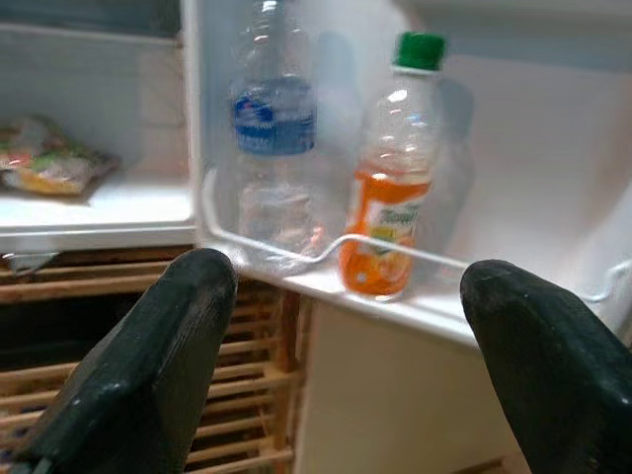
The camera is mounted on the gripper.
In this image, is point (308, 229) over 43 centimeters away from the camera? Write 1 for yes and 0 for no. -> 0
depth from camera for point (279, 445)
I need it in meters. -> Maybe 0.665 meters.
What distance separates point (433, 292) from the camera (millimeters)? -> Around 304 millimeters.
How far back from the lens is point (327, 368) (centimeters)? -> I'd say 54.7 centimeters.
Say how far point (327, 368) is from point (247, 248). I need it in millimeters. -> Approximately 279 millimeters.
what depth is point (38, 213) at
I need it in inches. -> That's 18.1 inches.
